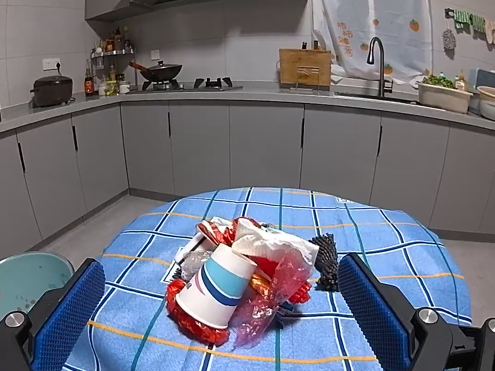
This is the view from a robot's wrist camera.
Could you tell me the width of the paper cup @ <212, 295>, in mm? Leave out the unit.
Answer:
58
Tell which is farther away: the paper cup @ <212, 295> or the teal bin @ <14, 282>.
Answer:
teal bin
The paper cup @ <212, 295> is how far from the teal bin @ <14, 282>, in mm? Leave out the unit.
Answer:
455
